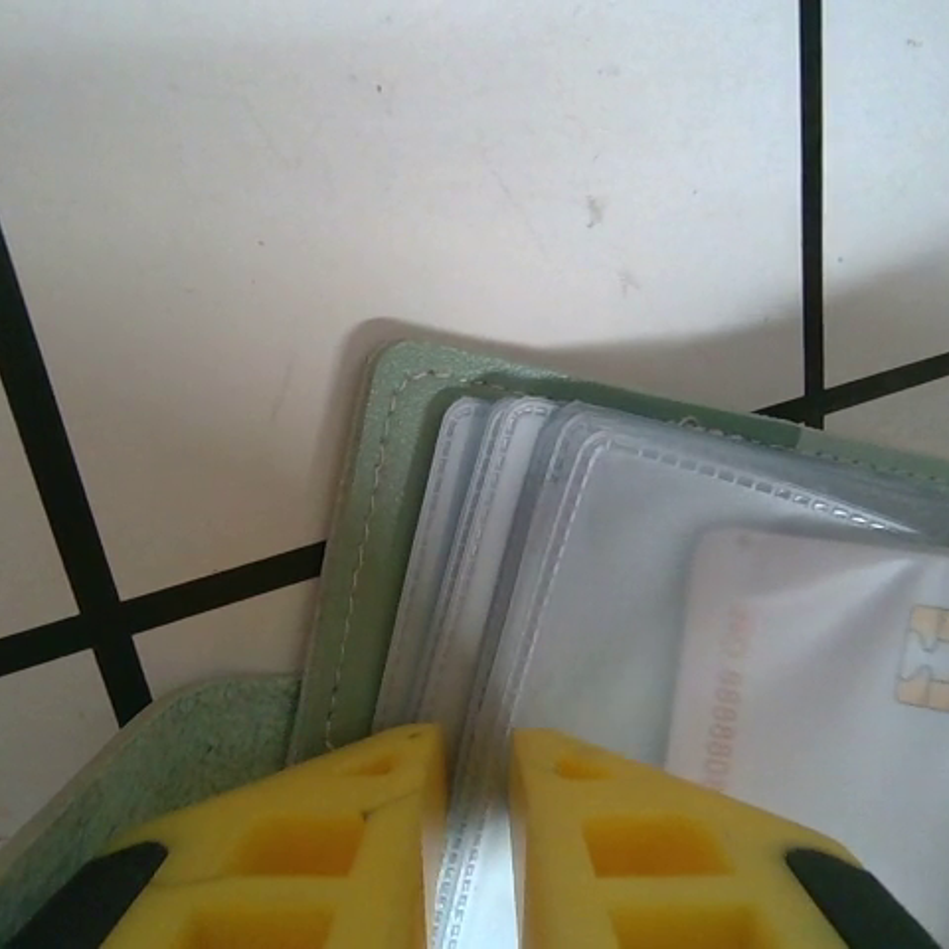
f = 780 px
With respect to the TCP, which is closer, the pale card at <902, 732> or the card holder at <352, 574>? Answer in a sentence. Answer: When the pale card at <902, 732> and the card holder at <352, 574> are compared by distance to the fingertips, the closer is the card holder.
